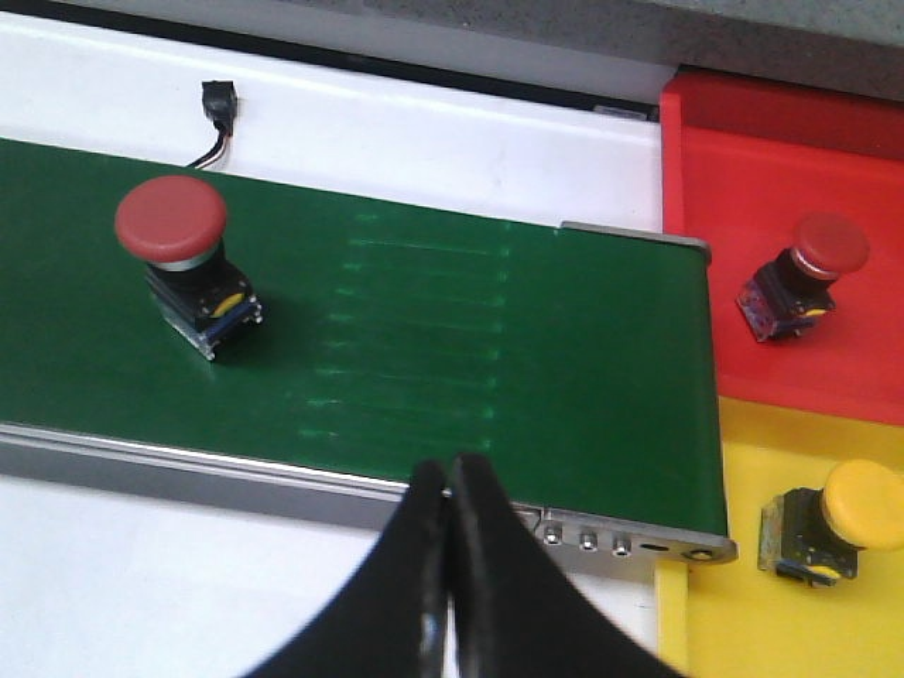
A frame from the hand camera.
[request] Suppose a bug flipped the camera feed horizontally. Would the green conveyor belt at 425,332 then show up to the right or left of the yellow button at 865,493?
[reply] right
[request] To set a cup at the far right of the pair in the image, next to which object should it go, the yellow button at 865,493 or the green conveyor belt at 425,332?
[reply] the yellow button
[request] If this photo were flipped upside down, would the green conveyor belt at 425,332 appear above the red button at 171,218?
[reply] yes
